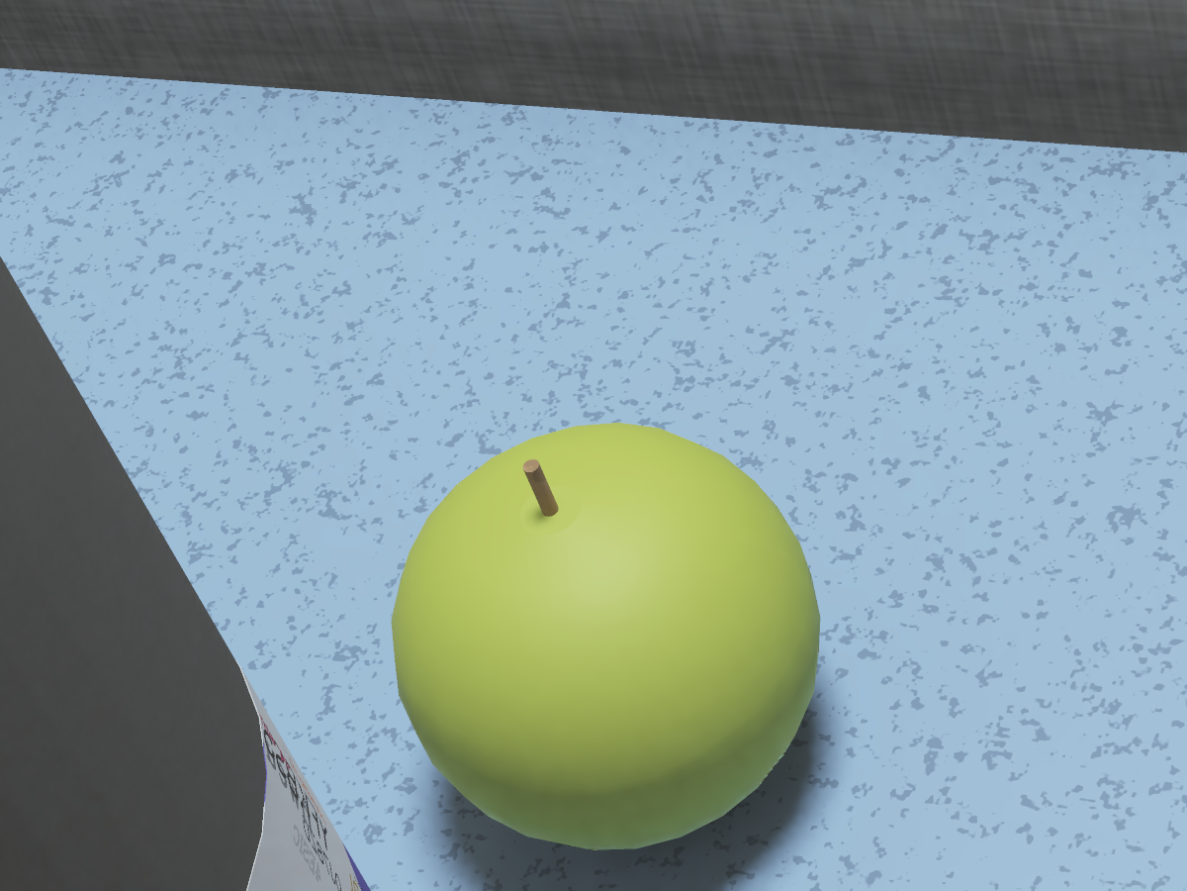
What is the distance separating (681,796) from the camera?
1.561 feet

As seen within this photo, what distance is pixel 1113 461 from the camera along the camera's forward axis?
0.532 m

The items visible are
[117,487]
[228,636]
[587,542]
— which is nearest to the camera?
[117,487]

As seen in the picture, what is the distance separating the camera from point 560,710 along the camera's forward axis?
466 millimetres

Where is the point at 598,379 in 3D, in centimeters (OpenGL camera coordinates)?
(0.1, 1.2, -57.8)

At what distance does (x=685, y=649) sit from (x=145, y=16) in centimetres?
30.4

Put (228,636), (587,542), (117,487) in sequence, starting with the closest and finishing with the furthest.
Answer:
(117,487) < (587,542) < (228,636)

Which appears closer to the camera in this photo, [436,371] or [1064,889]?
[1064,889]

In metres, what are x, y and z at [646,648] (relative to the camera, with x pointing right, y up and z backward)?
(0.008, -0.029, -0.465)

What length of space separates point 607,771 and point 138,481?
0.513 feet

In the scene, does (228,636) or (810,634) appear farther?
(228,636)

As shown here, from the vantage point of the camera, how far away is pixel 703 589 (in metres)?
0.469

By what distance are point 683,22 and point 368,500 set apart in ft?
0.451

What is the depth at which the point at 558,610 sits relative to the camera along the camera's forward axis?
0.466 meters

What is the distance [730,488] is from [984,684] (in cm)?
5.8

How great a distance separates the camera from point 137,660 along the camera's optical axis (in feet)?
0.990

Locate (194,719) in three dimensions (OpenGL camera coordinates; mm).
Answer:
(-39, -27, -313)

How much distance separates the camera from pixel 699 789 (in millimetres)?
476

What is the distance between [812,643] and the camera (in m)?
0.487

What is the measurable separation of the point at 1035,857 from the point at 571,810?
71 mm

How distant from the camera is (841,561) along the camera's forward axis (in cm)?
53.4

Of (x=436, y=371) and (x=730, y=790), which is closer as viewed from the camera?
(x=730, y=790)

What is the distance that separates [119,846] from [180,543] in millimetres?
282
